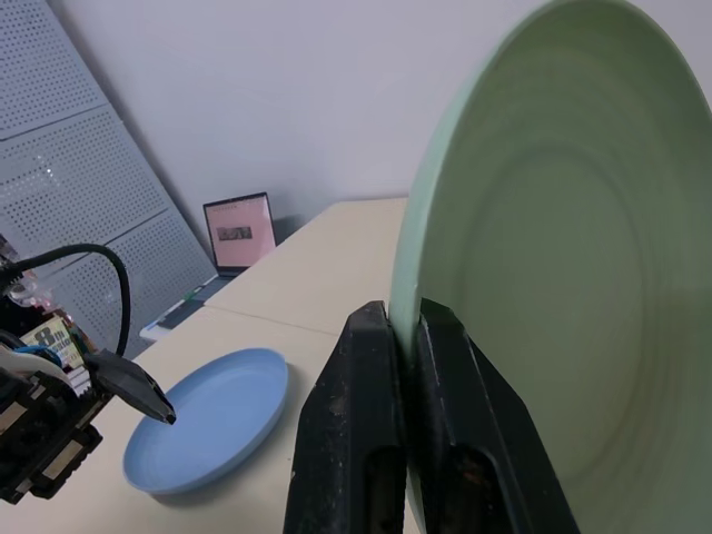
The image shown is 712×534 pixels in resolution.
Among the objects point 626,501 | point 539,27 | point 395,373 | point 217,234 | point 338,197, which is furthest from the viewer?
point 217,234

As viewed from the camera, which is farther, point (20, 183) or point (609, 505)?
point (20, 183)

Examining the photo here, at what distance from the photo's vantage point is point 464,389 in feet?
0.219

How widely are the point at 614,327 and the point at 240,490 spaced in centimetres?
33.2

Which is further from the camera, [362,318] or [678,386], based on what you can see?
[678,386]

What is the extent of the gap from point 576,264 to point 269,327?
1.617ft

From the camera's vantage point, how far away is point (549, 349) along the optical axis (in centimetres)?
13.8

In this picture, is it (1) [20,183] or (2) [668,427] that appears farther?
(1) [20,183]

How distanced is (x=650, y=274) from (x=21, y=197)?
132.4cm

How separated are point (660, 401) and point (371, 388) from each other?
0.495ft

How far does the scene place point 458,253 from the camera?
0.113 metres

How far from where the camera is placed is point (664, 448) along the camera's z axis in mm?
153

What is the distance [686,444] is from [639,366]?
29mm

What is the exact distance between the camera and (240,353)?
0.534 m

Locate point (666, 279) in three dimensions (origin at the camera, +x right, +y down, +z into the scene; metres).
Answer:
(0.125, 0.005, 0.171)

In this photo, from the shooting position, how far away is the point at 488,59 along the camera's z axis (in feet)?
0.300

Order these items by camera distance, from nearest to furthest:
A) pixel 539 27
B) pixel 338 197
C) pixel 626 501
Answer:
pixel 539 27 < pixel 626 501 < pixel 338 197

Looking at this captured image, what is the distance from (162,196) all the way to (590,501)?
1.363m

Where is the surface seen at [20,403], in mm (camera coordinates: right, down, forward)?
(-150, 62, 198)

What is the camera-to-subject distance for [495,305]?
0.124 m

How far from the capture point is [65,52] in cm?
112.5

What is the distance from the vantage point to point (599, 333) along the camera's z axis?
0.154 metres

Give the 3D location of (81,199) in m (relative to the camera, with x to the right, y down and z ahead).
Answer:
(-0.723, -0.181, 1.169)
